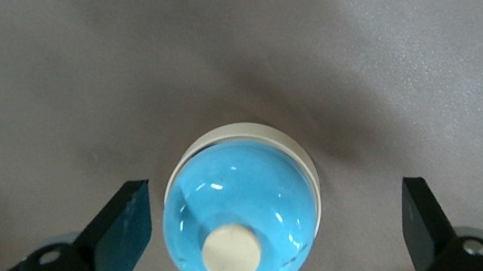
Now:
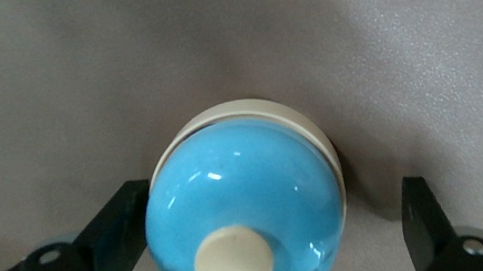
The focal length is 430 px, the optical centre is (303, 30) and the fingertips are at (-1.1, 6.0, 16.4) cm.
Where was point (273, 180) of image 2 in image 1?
[261, 189]
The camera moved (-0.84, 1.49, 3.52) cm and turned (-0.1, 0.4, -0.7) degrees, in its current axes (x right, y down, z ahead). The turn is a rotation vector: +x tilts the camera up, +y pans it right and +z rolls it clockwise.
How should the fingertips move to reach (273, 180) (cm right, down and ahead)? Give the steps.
Same point in image 1: (261, 189)
Lens distortion: small
With the camera's turn undone = (261, 189) rotated by (0.1, -0.4, 0.7) degrees = (256, 188)
Parallax in x = 256 − 273 = -17 px
Pixels from centre = 256 − 303 = -47 px
Depth = (focal length × move right − pixels from centre × move ahead) ÷ parallax = (430 × (-0.84) − (-47) × 3.52) ÷ (-17) = (-361.2 − (-165.44)) ÷ (-17) = -195.76 ÷ (-17) = 11.5 cm
Right of the camera = (x − centre x) × depth ÷ focal length = (273 − 303) × 11.5 ÷ 430 = -0.8 cm
Down from the camera = (y − centre y) × depth ÷ focal length = (180 − 30) × 11.5 ÷ 430 = 4.0 cm
From the fingertips = (right, down, depth) − fingertips = (-0.8, 4.0, 11.5) − (-1.1, 6.0, 16.4) = (0.3, -2.0, -4.9) cm
Would closing now pinch that exact spot? no
